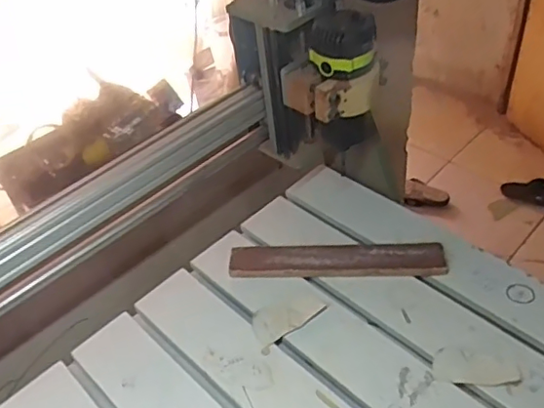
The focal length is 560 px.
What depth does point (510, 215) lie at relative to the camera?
1861mm

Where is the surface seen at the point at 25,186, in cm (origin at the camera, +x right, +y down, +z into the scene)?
(-44.8, -3.1, 102.5)

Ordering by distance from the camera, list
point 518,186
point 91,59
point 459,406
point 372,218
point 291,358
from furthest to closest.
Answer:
point 91,59 > point 518,186 > point 372,218 > point 291,358 > point 459,406

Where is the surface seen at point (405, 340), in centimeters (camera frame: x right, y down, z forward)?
(16.8, 17.2, 71.0)

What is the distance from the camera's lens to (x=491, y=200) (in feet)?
6.208

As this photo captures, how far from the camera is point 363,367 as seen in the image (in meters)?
0.690

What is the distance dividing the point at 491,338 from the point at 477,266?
115 mm

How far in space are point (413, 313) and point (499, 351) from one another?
0.111m

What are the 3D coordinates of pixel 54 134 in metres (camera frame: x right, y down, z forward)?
(-0.393, -0.126, 1.017)

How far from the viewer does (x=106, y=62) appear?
275.7 centimetres

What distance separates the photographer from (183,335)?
2.461ft

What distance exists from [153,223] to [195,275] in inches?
8.64

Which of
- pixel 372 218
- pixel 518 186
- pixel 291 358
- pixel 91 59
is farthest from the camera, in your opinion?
pixel 91 59

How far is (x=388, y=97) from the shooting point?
1.505 meters

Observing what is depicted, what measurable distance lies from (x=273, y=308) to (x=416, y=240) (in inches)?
9.34

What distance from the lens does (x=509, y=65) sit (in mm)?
2075

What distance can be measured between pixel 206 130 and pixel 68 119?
1.308 feet

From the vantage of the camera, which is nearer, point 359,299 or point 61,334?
point 359,299

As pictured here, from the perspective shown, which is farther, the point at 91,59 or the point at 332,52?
the point at 91,59

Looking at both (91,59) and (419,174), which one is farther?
(91,59)

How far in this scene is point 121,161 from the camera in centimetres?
69.8

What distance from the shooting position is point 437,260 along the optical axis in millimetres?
783

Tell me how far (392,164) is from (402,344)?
0.967 meters
